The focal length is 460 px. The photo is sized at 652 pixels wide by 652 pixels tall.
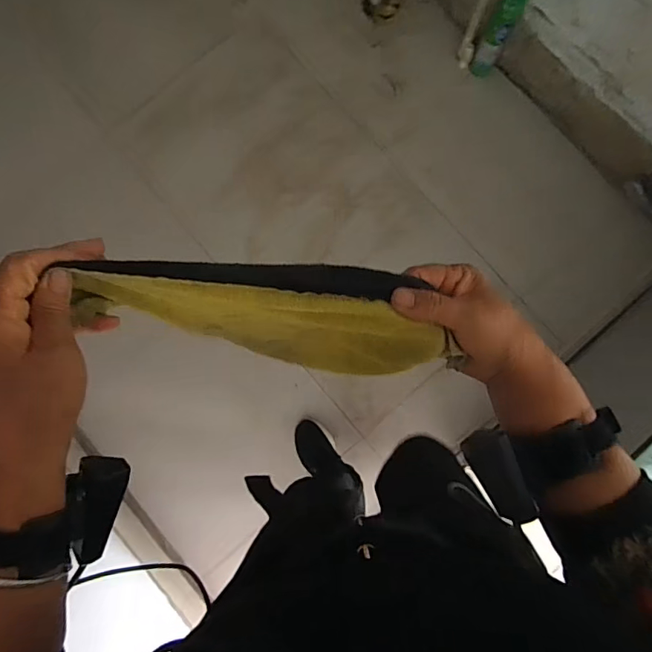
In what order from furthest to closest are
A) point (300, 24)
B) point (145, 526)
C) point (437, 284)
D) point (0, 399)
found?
point (300, 24), point (145, 526), point (437, 284), point (0, 399)

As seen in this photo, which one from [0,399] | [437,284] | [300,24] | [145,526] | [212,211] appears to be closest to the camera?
[0,399]

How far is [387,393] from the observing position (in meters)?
1.307

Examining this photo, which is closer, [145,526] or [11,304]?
[11,304]

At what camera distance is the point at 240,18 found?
146.6 cm

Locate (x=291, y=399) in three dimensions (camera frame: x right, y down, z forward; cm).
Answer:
(-9.7, 20.8, 128.8)

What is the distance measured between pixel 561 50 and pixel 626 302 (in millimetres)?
743

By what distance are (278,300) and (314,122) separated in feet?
4.020

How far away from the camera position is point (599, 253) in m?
1.395

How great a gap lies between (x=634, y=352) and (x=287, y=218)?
1.192 meters

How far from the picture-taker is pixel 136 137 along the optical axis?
139.4 centimetres

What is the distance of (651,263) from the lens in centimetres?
137.9

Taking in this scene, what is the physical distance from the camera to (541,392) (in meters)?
0.338

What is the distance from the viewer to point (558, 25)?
1.209 m

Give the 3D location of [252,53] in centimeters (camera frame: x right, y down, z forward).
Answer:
(-23.1, -85.4, 143.3)

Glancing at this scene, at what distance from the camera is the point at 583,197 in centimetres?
136.7

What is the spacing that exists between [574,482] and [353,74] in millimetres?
1434

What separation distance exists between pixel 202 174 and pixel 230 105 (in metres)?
0.229

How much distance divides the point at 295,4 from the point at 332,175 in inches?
23.97

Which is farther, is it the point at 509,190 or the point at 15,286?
the point at 509,190

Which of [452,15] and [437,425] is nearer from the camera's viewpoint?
[437,425]

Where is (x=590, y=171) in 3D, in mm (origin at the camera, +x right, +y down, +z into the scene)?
(790, -462, 1368)

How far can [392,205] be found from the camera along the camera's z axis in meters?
1.332
